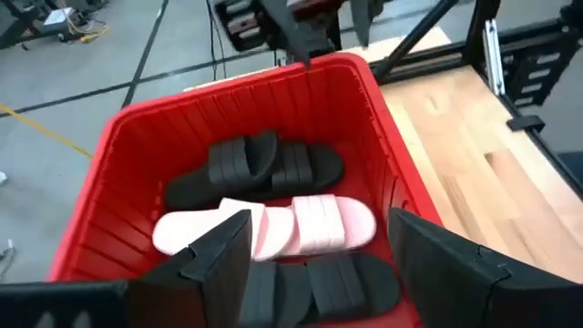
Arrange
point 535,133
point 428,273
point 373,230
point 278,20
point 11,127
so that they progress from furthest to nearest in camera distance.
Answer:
point 11,127 → point 535,133 → point 373,230 → point 278,20 → point 428,273

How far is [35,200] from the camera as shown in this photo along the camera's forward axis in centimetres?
187.0

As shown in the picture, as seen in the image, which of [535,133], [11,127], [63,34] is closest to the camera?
[535,133]

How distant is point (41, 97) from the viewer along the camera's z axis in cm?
256.7

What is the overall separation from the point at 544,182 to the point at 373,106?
343mm

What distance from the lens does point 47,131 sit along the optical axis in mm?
2252

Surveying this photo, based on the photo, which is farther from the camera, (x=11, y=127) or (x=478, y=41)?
(x=11, y=127)

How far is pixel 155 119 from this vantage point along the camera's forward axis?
1.642 ft

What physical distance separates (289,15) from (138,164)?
0.40m

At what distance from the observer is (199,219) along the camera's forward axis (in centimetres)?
50.7

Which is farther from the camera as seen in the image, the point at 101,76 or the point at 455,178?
the point at 101,76

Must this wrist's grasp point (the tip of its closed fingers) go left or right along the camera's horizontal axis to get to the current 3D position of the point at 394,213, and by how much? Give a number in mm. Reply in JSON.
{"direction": "right", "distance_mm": 25}

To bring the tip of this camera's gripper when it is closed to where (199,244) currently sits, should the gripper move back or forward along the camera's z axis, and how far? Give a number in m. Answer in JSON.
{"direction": "back", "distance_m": 0.033}

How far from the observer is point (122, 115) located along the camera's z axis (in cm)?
48.7

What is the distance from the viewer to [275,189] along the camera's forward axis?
0.53 metres

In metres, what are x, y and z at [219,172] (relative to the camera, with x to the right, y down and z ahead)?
(-0.129, 0.010, 0.509)

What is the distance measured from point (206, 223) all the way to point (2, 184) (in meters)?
2.41

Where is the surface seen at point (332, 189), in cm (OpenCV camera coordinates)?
(7.1, 4.1, 55.1)

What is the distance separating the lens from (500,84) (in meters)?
0.61

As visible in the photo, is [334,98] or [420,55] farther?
[420,55]

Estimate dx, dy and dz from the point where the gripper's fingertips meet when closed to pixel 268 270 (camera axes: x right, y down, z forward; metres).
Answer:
(-0.046, 0.126, 0.304)

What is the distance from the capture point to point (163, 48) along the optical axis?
262.3 centimetres

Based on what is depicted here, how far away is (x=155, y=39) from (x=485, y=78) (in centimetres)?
291.0

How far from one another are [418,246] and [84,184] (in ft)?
1.53

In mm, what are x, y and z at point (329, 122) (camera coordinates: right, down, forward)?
(67, -84, 559)

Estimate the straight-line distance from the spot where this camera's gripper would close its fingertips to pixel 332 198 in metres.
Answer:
0.38

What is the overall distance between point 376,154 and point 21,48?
14.287 ft
